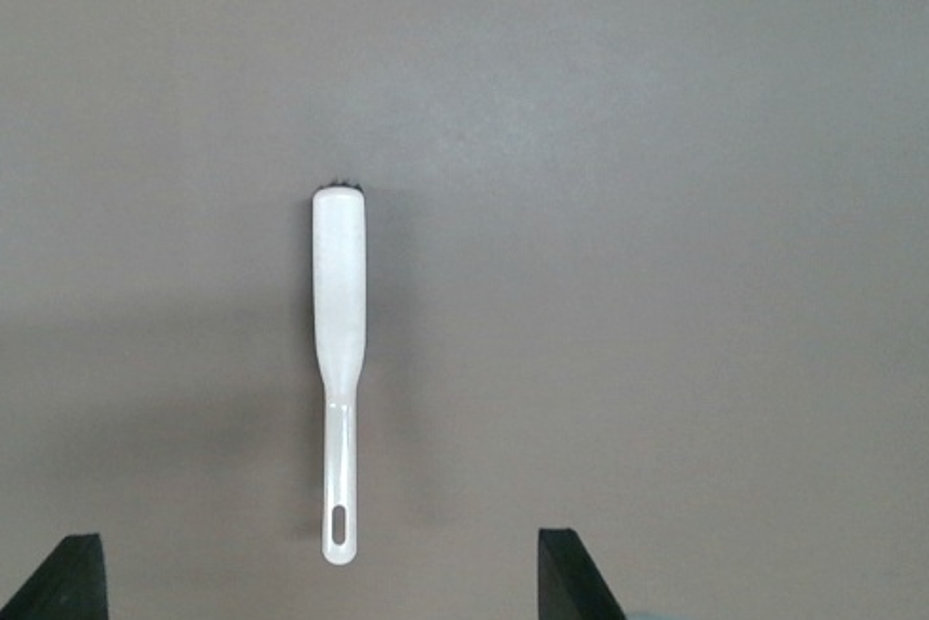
the beige brush z distance from camera: 556 millimetres
